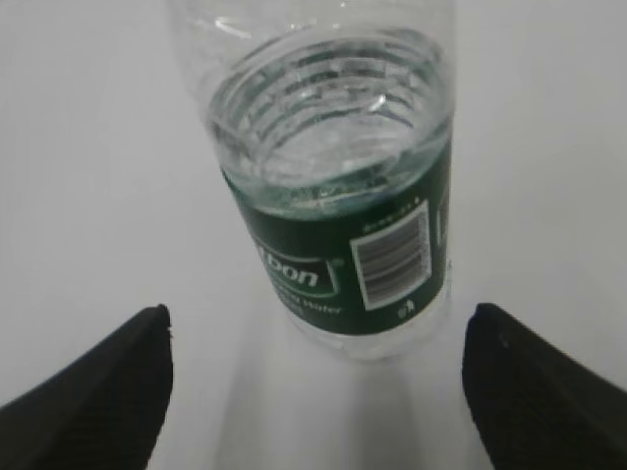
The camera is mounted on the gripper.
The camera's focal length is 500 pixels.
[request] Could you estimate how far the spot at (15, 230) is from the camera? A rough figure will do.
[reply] 27 cm.
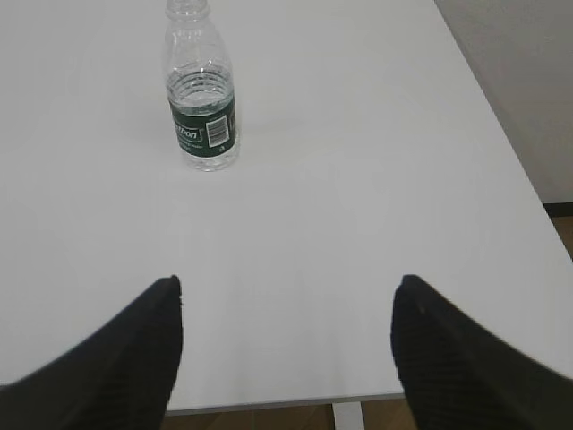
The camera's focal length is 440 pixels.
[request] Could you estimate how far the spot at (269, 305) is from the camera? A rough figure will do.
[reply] 37 cm.
